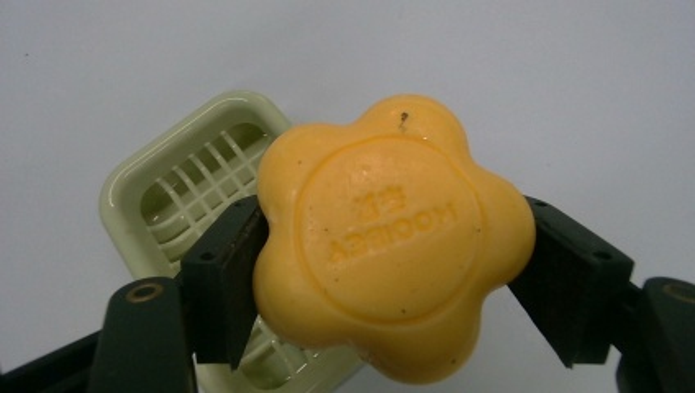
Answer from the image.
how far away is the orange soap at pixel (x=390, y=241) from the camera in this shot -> ~6.8 centimeters.
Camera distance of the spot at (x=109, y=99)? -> ~19.3 centimeters.
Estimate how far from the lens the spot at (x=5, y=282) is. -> ~17.0 centimeters.
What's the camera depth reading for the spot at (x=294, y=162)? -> ~7.6 centimeters.
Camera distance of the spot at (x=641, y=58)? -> ~18.5 centimeters.
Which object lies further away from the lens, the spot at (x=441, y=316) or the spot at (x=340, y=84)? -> The spot at (x=340, y=84).
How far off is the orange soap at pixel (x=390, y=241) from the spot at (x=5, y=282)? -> ~20.4 centimeters.
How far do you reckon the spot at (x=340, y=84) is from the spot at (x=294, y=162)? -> ~12.5 centimeters.
